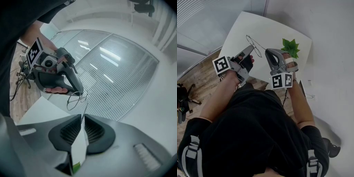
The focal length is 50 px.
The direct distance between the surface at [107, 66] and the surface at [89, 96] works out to 23.4 inches.
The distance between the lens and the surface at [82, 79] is 37.3 inches.
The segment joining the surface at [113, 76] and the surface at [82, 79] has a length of 21.2 inches.
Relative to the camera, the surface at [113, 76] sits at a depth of 31.0 inches.
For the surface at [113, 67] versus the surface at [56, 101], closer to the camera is the surface at [113, 67].
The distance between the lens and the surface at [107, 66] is 33.3 inches.
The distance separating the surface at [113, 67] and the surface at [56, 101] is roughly 52.2 inches.
